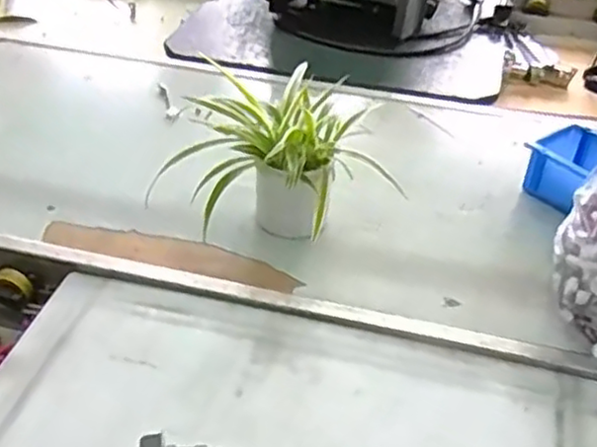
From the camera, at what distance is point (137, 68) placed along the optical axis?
1.183 m

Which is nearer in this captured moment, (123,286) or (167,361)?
(167,361)

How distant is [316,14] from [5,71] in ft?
1.871

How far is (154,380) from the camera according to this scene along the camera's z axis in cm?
67.7

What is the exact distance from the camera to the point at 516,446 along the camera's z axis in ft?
2.090

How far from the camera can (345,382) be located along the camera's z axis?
67.9 centimetres

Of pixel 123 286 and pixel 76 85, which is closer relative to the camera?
pixel 123 286

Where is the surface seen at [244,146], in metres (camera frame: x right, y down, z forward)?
(-0.063, -0.088, 0.822)

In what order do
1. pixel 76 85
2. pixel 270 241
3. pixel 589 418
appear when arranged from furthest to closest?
pixel 76 85 > pixel 270 241 > pixel 589 418

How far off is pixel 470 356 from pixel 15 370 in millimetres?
469

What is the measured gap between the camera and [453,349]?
0.717 m

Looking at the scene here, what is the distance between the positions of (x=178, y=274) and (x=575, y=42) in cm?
111.5

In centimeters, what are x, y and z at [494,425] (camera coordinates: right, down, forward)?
(19.0, 19.6, 65.3)

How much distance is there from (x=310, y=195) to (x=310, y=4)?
25.30 inches

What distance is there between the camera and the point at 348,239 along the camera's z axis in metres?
0.868

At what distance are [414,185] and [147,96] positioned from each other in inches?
18.51

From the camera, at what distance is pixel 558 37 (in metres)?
1.537

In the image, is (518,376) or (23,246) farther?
(23,246)

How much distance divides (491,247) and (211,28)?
2.368ft

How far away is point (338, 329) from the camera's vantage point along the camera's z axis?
725mm

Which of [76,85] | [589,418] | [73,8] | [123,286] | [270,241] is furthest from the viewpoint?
[73,8]

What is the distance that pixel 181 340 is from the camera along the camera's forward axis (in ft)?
2.373

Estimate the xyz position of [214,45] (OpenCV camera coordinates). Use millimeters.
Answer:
(-149, -313, 1272)
